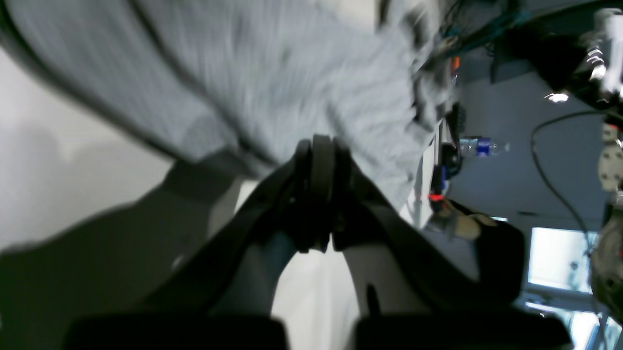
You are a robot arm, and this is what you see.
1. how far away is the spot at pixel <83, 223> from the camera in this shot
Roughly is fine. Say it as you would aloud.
one hundred one millimetres
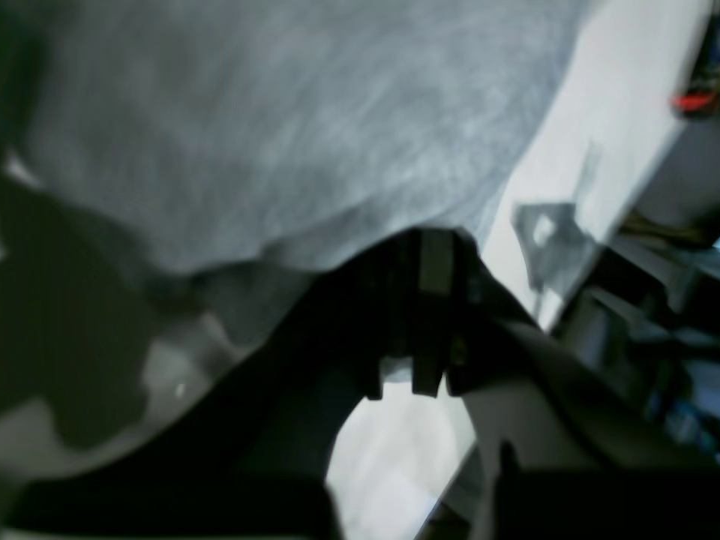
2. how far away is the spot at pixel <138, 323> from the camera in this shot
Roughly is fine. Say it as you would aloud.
one hundred fifteen millimetres
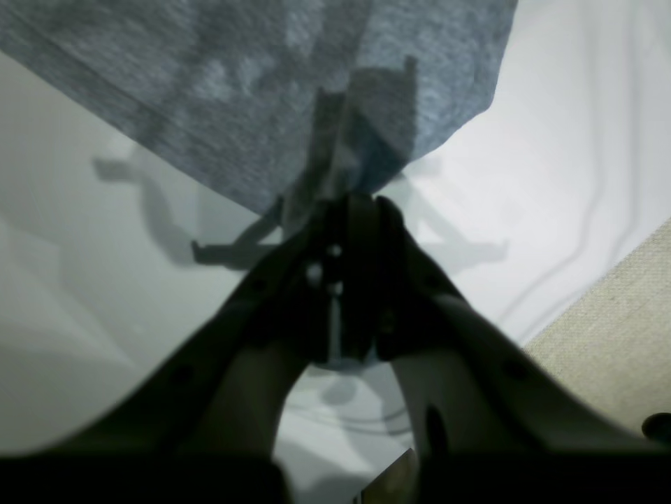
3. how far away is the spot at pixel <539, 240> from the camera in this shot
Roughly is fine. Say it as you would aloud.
two hundred forty-seven millimetres
